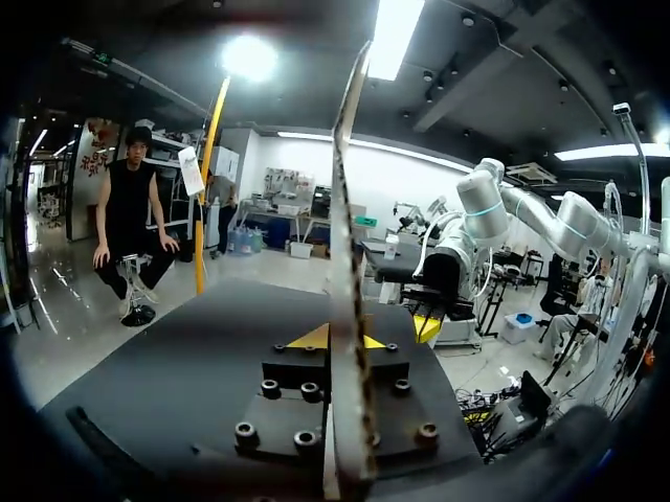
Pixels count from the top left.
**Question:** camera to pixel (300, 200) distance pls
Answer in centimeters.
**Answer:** 483.9 cm.

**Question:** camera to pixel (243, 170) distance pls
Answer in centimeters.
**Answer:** 427.4 cm.

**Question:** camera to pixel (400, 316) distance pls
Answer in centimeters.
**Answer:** 67.3 cm.

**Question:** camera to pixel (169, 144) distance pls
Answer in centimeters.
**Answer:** 211.2 cm.

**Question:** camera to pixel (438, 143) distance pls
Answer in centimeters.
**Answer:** 429.9 cm.

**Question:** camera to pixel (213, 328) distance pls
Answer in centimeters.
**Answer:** 43.6 cm.

